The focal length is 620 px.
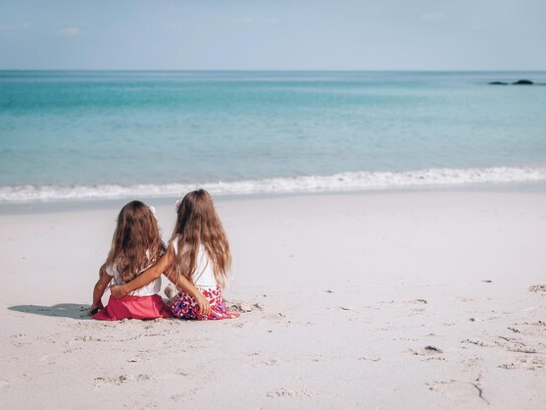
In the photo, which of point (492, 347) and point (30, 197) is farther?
point (30, 197)

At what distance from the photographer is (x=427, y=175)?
15.3 m

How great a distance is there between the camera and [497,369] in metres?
3.66

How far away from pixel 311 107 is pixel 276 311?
3769cm

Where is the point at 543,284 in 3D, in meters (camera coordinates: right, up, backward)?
(2.45, -0.72, -5.65)

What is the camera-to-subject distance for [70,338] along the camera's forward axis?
4.33 metres

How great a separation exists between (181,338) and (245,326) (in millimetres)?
517

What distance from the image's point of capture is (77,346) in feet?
13.6

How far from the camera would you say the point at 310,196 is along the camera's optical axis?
39.0ft

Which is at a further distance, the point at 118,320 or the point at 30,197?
the point at 30,197

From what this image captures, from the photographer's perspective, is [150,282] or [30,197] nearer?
[150,282]

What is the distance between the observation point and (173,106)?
137 feet

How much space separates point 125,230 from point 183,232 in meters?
0.45

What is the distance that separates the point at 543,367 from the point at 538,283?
2.23 meters

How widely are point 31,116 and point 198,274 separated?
101 feet

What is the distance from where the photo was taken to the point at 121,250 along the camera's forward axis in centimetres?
483

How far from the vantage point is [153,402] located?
3.28m

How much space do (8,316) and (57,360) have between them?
1235mm

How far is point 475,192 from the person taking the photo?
1227 cm

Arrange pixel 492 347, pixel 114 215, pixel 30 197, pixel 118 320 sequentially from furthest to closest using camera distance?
pixel 30 197 > pixel 114 215 > pixel 118 320 > pixel 492 347

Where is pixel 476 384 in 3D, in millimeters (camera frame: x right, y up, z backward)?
(1132, -999, -3453)

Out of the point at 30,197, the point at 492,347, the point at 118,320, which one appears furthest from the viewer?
the point at 30,197

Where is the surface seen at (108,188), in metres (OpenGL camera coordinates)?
(-3.53, 0.35, -13.17)
